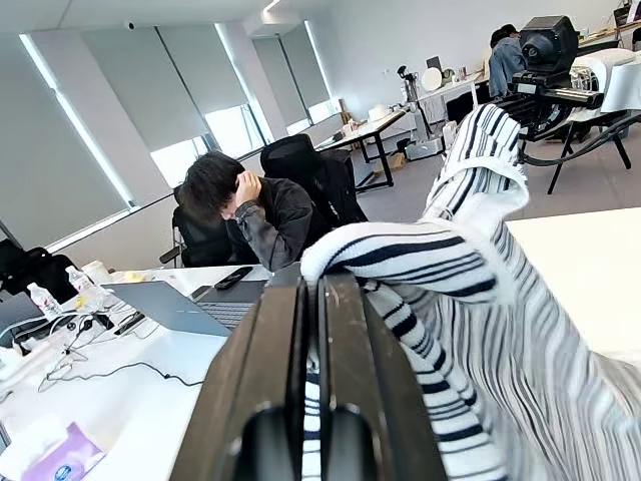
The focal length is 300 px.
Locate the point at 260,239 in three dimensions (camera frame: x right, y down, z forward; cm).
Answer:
(-21.3, -5.8, 101.1)

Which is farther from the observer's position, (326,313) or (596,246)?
(596,246)

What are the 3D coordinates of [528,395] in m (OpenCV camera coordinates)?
(0.119, 0.081, 0.178)

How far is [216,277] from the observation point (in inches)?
52.19

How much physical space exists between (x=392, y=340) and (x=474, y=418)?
0.308 feet

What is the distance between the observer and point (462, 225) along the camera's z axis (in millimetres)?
119

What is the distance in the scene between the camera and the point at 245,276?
1.188 m

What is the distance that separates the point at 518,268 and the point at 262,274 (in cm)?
100.7

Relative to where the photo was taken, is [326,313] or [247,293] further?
[247,293]

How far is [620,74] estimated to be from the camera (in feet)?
0.905

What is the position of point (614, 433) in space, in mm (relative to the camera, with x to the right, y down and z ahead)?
(214, 130, 219)

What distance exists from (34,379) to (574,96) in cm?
168.3

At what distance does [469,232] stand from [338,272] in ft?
0.195

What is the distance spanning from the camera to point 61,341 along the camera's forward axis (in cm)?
135.9

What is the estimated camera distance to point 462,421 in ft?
0.405

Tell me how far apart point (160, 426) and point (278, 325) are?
2.429 ft

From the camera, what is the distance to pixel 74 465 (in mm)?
559

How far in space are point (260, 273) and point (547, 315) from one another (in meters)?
1.026

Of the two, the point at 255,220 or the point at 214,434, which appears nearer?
the point at 214,434

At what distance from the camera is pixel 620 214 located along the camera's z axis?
63.5cm

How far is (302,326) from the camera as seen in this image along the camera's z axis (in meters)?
0.070

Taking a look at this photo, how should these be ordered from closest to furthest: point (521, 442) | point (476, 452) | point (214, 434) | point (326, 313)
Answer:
1. point (214, 434)
2. point (326, 313)
3. point (476, 452)
4. point (521, 442)

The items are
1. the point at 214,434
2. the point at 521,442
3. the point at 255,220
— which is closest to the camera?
the point at 214,434
